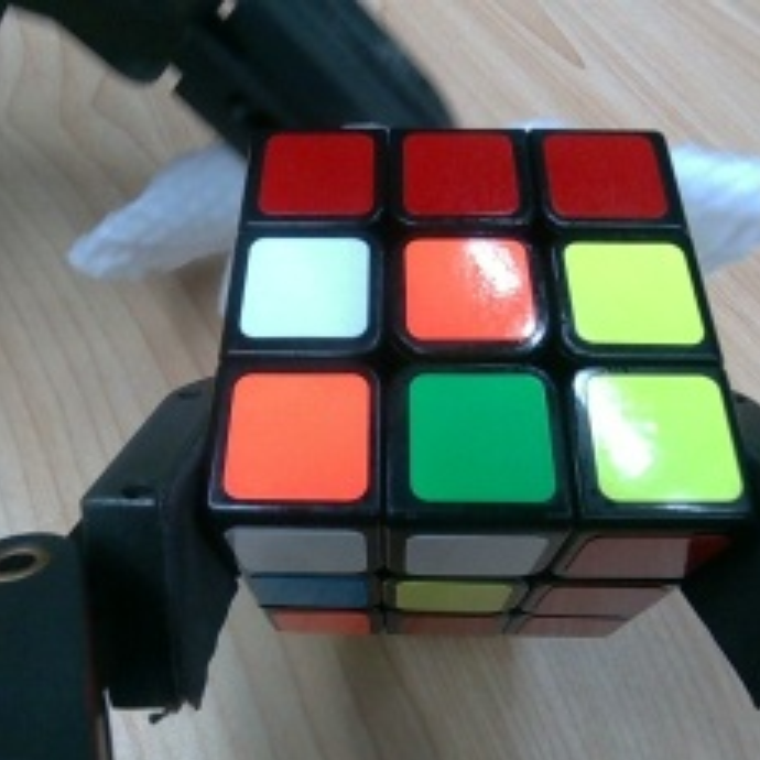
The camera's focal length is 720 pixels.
In a vertically flipped version of this photo, is the white wipe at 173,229 on the right or left? left
Which thirds line could the white wipe reach without crossing the centre of the frame: right or left? left
If the multicoloured plastic puzzle cube at 480,477 were picked up and set down right beside the white wipe, would it have moved mostly toward the camera or away from the camera? away from the camera
